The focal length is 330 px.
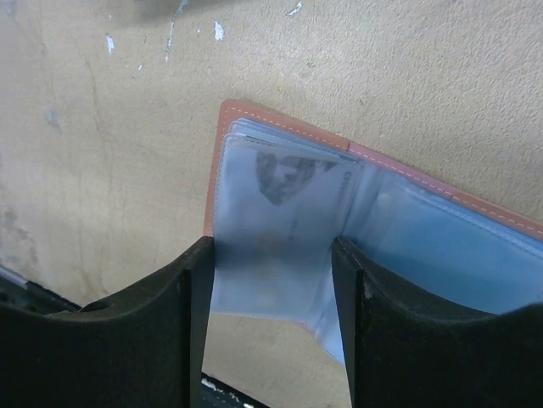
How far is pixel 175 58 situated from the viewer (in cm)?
15.8

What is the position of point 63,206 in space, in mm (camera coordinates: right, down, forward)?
(-169, -1, 260)

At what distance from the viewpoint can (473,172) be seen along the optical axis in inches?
4.57

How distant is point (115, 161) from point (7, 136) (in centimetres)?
12.7

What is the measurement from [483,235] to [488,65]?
5.5 cm

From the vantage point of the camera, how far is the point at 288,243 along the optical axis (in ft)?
0.48

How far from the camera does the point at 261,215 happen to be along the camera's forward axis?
142mm

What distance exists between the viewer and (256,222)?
14.3cm

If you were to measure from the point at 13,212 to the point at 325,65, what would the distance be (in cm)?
32.7

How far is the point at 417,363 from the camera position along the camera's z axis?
0.198 feet

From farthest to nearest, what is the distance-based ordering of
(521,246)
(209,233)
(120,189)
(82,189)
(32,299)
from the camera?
1. (32,299)
2. (82,189)
3. (120,189)
4. (209,233)
5. (521,246)

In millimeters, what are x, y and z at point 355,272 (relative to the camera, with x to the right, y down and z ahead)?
(25, 20, 105)

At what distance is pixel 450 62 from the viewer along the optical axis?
0.11 m

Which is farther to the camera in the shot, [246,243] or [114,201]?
[114,201]

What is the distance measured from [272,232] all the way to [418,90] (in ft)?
0.26

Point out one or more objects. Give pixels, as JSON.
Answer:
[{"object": "clear pocket leaf", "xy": [271, 255]}]

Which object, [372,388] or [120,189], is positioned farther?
[120,189]

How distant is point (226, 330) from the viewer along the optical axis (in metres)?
0.22
